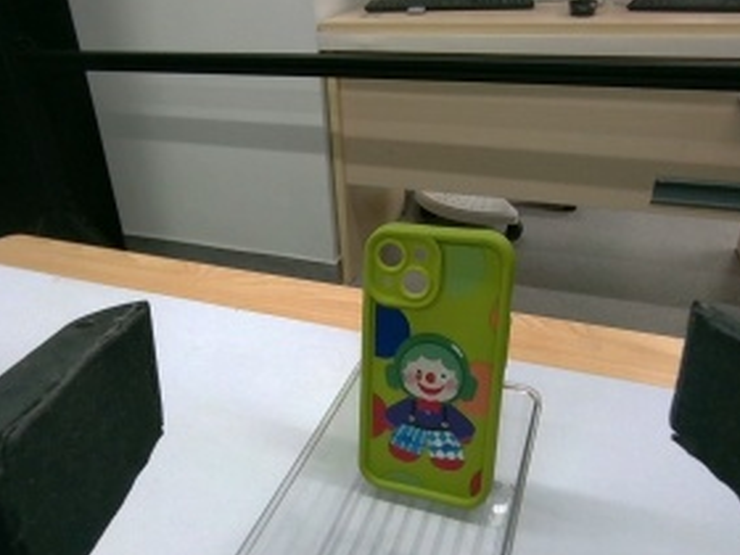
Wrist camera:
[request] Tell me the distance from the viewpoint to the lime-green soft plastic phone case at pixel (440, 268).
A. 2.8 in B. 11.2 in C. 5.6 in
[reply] B
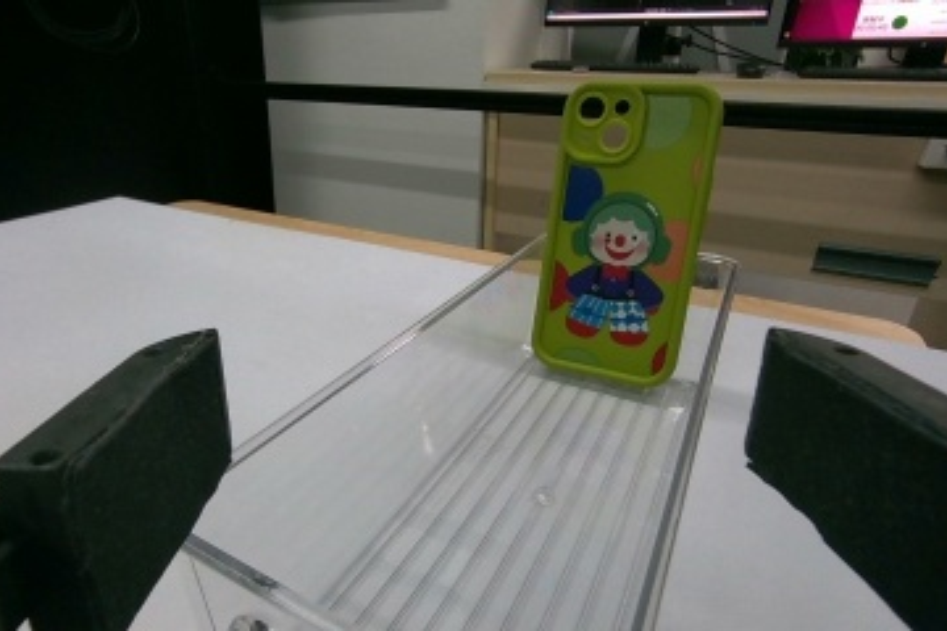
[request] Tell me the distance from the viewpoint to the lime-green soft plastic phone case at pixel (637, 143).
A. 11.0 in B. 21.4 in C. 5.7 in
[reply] A
